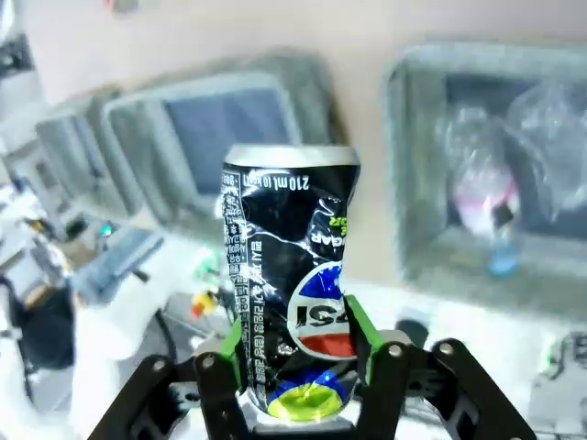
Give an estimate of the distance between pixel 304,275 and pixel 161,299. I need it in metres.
I'd say 0.770 metres.
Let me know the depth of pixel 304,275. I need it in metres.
I'd estimate 0.105 metres.
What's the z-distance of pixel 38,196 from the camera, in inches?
It's roughly 61.0 inches from the lens.
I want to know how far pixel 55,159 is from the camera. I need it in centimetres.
It's roughly 60.9 centimetres from the lens.
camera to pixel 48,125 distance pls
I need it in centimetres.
Estimated at 56.8 centimetres.
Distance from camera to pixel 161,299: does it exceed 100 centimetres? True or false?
False.
